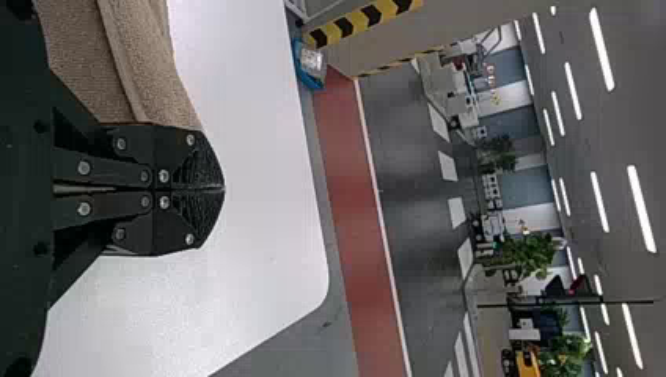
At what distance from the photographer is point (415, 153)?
4685 mm

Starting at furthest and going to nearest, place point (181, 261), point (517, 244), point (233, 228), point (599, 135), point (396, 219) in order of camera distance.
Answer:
point (517, 244) → point (599, 135) → point (396, 219) → point (233, 228) → point (181, 261)

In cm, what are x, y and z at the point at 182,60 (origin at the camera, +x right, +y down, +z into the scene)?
(-13.4, -11.0, 29.4)

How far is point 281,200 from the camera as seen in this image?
1.245 feet

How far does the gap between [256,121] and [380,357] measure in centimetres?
247.6

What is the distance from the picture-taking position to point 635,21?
3920 millimetres

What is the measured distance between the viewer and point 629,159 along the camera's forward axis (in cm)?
491.3

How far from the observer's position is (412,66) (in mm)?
5827

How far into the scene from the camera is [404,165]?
159.96 inches

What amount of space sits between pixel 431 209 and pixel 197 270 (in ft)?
15.848

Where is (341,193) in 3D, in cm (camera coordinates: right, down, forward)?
(2.5, 4.8, 239.7)

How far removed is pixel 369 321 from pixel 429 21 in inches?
81.49

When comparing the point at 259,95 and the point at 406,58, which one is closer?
the point at 259,95

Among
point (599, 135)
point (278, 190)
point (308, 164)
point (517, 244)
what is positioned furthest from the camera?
point (517, 244)

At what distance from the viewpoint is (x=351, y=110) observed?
2.874 metres

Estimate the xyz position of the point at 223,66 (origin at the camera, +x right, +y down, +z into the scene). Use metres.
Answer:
(-0.113, -0.119, 0.337)

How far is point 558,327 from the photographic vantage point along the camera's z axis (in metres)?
10.784

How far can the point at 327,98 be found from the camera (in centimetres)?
251.0

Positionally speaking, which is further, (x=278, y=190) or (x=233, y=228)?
(x=278, y=190)

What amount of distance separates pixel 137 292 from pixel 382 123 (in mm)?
3524

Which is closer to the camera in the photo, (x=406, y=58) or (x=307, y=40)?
(x=307, y=40)

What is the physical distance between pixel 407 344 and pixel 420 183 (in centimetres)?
222.9

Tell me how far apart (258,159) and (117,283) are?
17.9 cm
